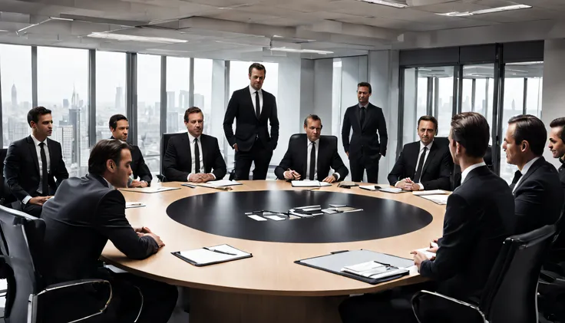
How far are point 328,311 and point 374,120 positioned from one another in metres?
5.98

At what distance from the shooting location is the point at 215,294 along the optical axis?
3.23 m

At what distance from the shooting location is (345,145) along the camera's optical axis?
911 cm

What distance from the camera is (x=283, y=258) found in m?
3.09

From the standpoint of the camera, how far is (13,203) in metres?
5.50

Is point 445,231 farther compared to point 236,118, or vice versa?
point 236,118

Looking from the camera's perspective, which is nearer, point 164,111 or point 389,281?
point 389,281

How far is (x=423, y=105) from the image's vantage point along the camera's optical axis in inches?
446

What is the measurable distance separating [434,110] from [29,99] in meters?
7.90

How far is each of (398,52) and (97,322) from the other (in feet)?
31.4

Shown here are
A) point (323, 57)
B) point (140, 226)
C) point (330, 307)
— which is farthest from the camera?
point (323, 57)

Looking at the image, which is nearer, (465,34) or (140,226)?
(140,226)

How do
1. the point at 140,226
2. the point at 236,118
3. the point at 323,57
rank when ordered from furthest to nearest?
the point at 323,57, the point at 236,118, the point at 140,226

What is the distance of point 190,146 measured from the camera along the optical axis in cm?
646

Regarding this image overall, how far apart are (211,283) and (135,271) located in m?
0.48

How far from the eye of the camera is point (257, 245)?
332 centimetres

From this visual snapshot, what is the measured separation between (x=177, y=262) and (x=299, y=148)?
374 cm

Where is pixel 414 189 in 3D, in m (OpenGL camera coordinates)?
(1.29, -0.28, -5.60)

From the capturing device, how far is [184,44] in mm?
10484

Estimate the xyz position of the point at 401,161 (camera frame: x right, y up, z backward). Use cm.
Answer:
(130, 0, -630)

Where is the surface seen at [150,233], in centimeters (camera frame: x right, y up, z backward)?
(-76, -42, -333)

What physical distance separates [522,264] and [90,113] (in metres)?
10.8

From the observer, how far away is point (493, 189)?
2.66 metres
